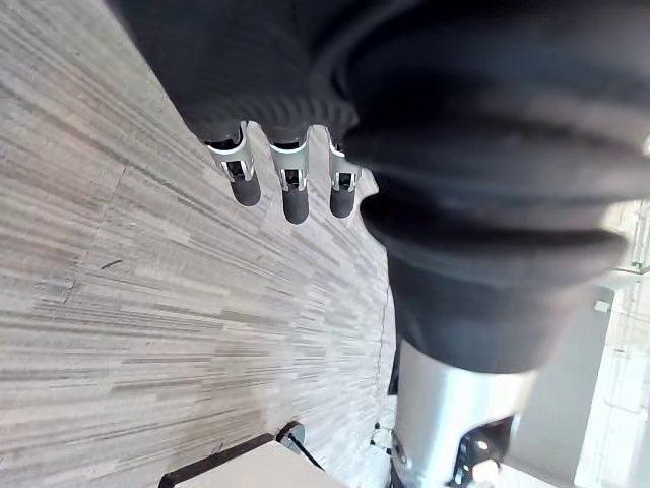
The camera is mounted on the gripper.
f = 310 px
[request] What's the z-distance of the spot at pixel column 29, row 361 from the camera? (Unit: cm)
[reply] 51.6 centimeters
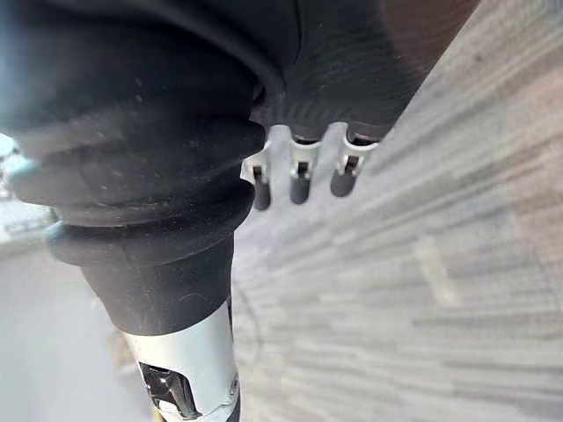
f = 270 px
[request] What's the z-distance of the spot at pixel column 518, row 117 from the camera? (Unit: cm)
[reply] 39.4 centimeters
